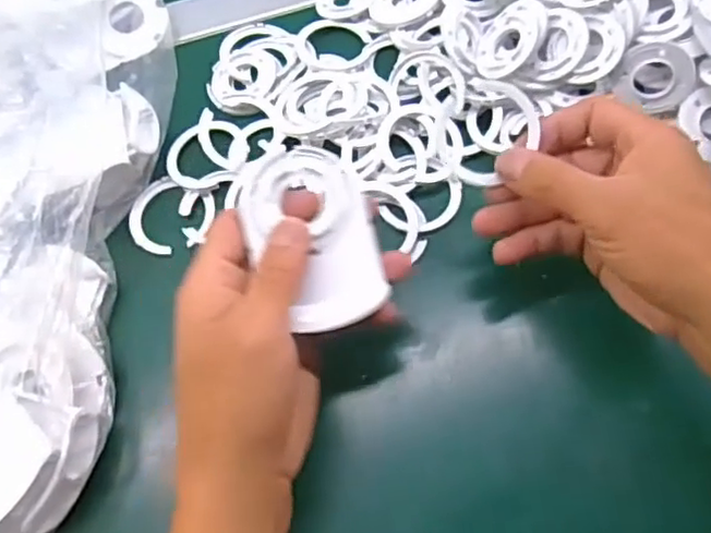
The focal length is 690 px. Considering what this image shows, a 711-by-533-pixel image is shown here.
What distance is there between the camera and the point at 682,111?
38.8 centimetres

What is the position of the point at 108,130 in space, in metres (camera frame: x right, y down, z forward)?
(-0.154, -0.087, 0.429)

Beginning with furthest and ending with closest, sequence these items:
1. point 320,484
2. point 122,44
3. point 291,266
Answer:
point 122,44, point 320,484, point 291,266

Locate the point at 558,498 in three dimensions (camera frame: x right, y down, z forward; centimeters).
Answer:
(9.7, 10.7, 34.2)

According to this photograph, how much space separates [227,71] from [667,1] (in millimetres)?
276

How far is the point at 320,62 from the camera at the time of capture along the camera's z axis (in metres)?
0.442

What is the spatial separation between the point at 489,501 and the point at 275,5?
34.7cm

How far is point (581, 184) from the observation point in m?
0.301

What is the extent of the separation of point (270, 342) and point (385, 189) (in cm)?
13.8

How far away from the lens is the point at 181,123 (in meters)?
0.442

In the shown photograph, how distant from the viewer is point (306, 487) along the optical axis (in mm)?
343

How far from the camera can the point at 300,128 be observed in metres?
0.417

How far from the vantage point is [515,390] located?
36.0cm

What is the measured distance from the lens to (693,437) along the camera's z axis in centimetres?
34.0

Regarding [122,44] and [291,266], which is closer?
[291,266]

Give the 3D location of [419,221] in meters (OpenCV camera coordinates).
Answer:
(0.037, -0.028, 0.394)

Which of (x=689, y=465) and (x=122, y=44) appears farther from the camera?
(x=122, y=44)

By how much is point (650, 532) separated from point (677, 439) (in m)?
0.044

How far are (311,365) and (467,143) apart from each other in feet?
0.525

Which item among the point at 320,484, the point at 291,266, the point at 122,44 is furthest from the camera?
the point at 122,44

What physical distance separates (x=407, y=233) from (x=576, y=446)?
0.458 feet

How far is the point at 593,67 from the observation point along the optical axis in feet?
1.252
